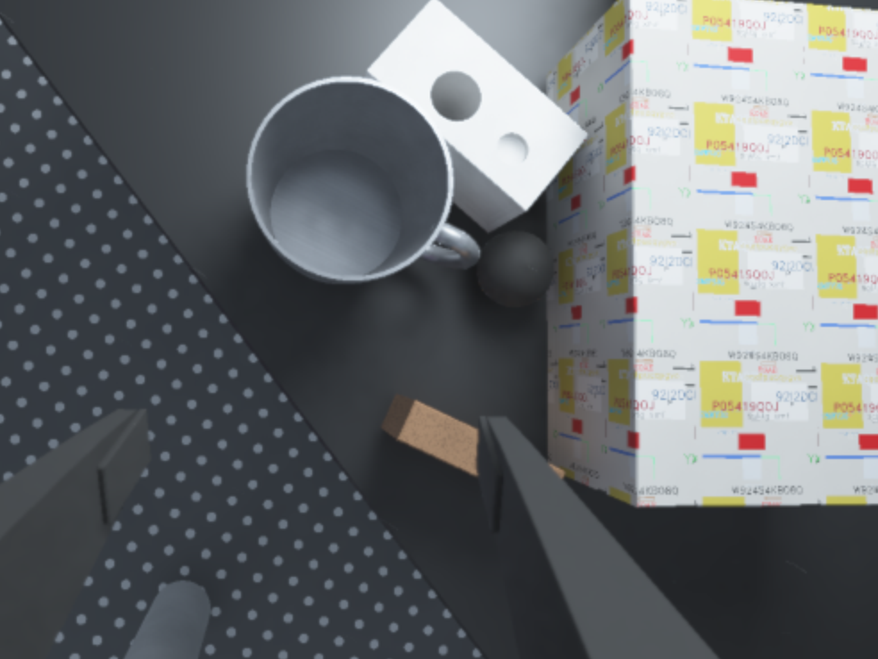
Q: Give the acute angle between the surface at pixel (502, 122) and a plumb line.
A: approximately 89°
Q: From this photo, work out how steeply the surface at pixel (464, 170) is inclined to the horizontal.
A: approximately 89°
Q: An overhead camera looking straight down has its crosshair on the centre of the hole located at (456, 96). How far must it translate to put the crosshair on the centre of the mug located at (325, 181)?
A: approximately 0.073m
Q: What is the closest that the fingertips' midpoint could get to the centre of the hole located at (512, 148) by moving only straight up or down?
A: approximately 0.159m
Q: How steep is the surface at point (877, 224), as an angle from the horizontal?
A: approximately 0°
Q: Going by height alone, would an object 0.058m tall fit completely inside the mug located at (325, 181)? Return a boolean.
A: true
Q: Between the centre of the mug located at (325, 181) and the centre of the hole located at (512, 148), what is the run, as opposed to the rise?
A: approximately 0.087m
